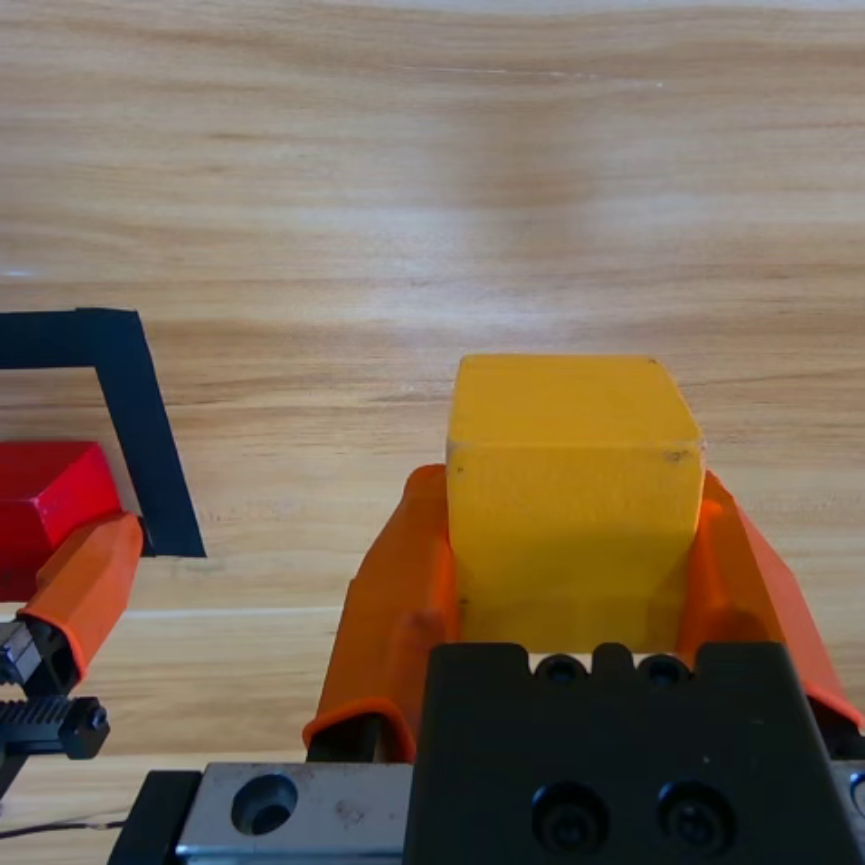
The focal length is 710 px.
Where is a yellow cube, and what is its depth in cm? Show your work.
Position in the image: (574, 451)
Edge pixels: (449, 503), (699, 503)
Span in the image = 699 - 449 = 250 px
Real span ~ 4.0 cm
Distance = focal length * real span / span in the image = 710 * 4.0 / 250 = 11.4 cm
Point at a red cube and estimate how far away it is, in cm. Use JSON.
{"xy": [22, 493], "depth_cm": 21.7}
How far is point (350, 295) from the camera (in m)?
0.231
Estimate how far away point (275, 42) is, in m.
0.194
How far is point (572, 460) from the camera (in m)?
0.110
